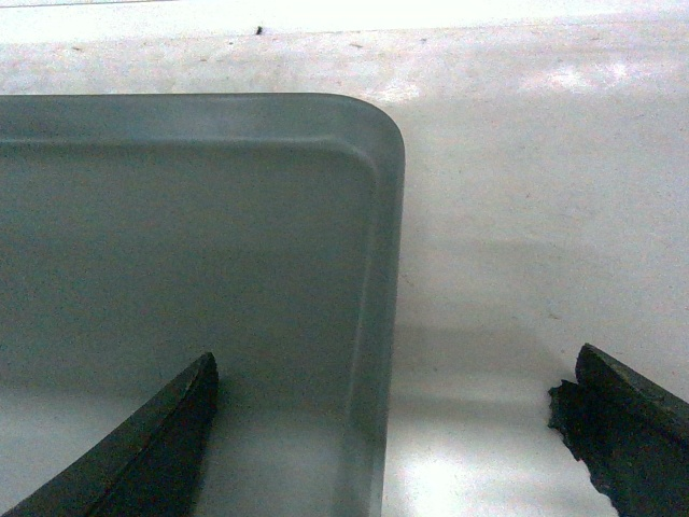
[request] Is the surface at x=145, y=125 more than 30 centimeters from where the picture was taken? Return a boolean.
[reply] false
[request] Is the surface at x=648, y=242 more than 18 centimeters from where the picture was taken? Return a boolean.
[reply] false
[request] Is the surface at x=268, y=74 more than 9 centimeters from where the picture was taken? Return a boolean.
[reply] true
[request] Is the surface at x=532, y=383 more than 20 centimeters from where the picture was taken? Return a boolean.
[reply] false
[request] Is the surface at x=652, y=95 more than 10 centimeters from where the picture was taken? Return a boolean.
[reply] true
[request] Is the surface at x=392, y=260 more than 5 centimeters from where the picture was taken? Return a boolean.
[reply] true
